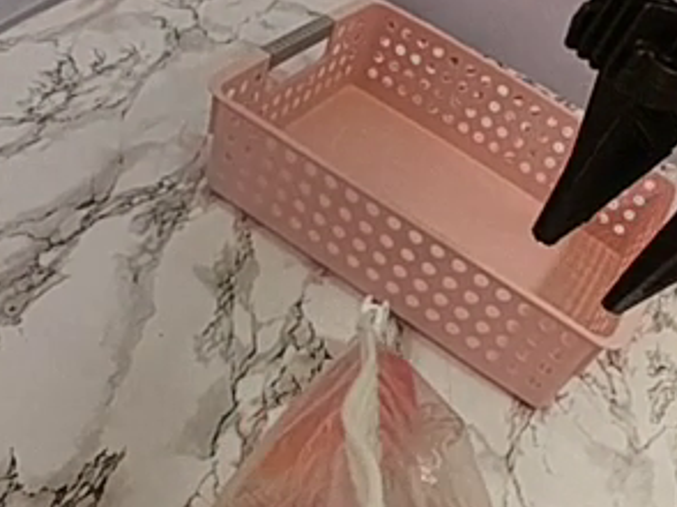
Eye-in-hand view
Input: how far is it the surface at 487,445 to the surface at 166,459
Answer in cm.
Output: 18.4 cm
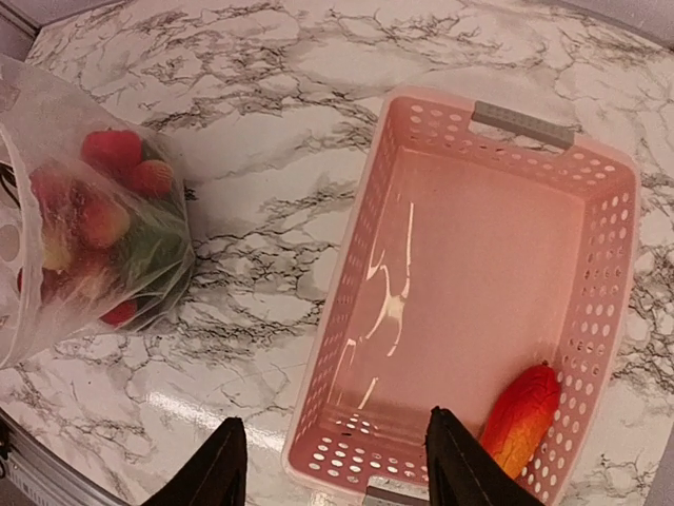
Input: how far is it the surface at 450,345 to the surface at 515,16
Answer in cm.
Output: 36.8 cm
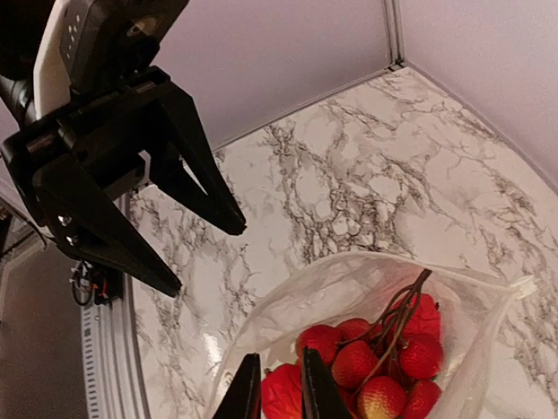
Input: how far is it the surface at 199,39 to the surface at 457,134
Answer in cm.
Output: 50.5 cm
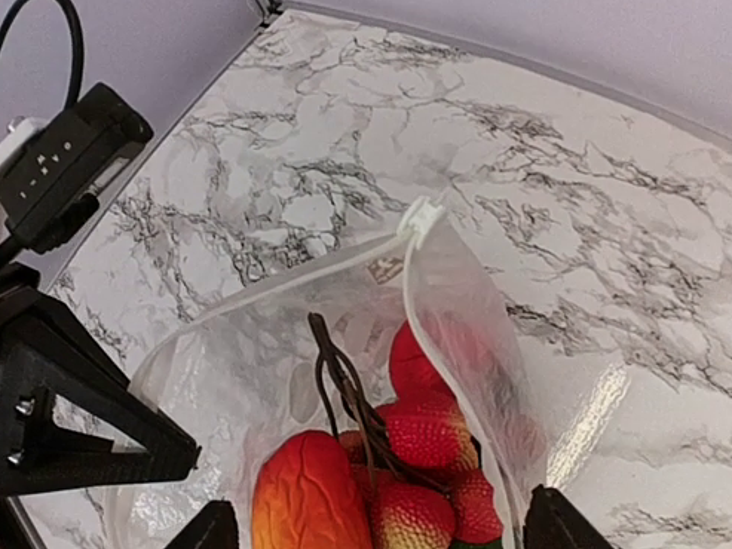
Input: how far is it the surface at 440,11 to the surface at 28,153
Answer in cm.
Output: 50.4 cm
